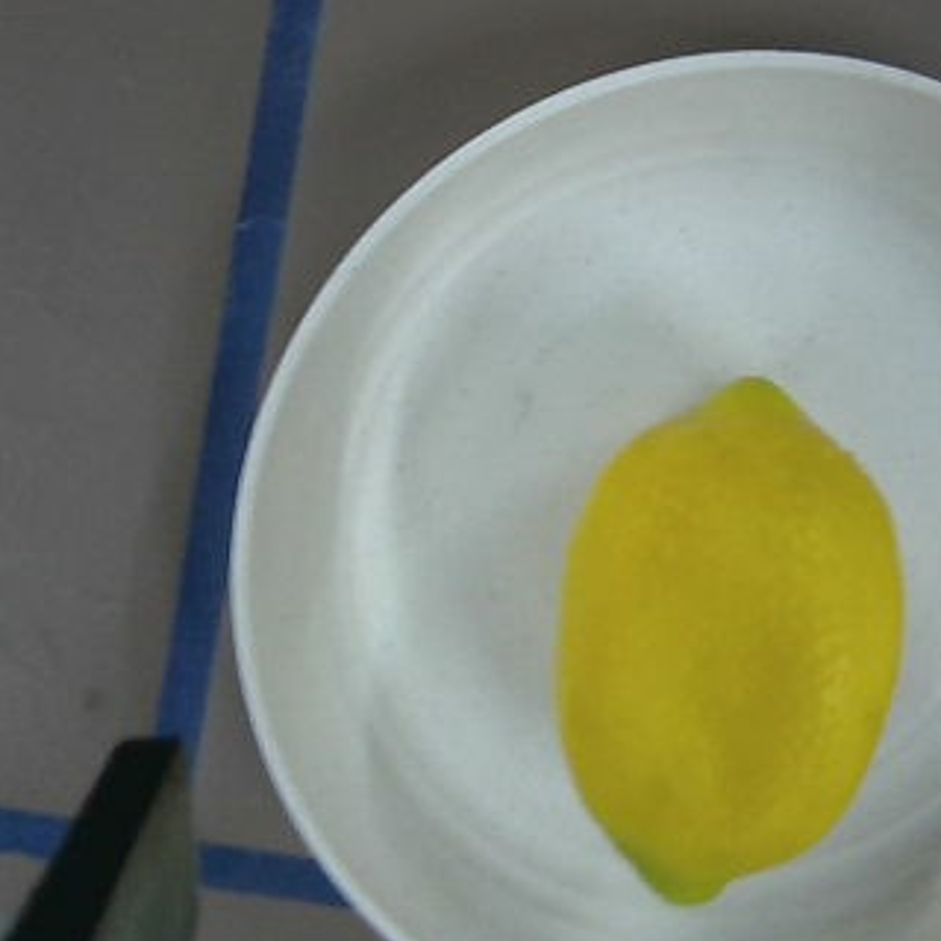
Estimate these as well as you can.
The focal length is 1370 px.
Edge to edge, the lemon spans 2 in.
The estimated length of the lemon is 3 in.
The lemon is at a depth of 9 in.
